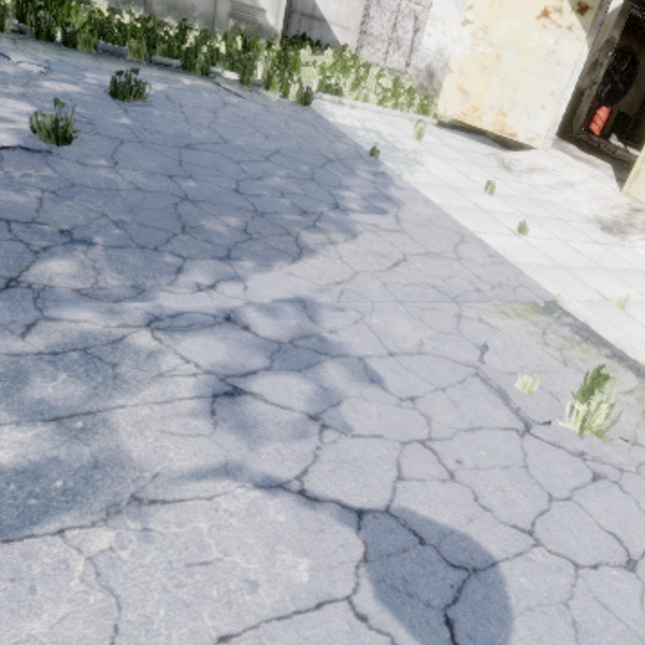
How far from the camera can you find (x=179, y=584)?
2709 millimetres

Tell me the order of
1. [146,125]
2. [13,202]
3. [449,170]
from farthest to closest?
[449,170] → [146,125] → [13,202]

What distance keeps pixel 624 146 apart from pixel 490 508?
21.9 meters

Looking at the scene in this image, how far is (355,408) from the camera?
162 inches

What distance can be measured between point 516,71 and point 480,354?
1093 cm

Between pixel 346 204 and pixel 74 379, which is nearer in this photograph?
pixel 74 379

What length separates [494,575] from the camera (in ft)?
9.94

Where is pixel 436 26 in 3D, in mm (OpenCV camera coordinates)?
(3627, -8908, 18001)

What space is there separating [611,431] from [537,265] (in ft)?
12.3

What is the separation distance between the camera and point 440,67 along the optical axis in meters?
17.9

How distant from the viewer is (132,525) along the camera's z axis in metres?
2.96

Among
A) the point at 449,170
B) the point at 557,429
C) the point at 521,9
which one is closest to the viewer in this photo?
the point at 557,429

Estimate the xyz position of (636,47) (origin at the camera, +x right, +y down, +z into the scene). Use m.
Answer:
(12.27, -10.63, 21.59)

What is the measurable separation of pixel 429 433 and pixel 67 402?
2.29 metres

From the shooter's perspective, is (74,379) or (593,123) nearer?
(74,379)

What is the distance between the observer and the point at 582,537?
3403mm

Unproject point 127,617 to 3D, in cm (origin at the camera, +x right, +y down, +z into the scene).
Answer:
(-81, 127, 254)

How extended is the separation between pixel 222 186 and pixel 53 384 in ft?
13.7

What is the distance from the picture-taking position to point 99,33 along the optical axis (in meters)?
12.8

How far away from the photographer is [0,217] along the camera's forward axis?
5.44m

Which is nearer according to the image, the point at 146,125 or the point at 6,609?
the point at 6,609

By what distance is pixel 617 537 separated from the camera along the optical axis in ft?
11.3

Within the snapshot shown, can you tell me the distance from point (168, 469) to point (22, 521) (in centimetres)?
70
